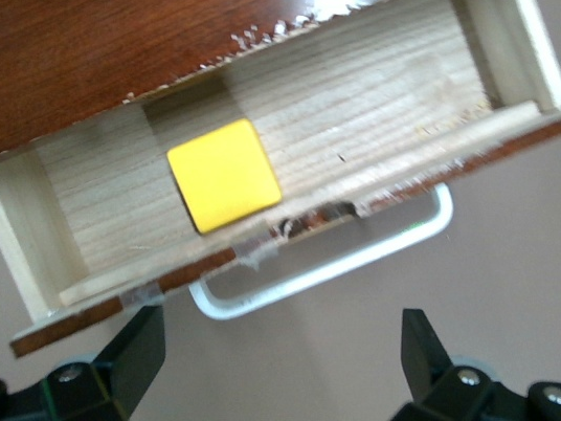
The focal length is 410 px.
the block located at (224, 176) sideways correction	left: 3.8 centimetres
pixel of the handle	(333, 265)
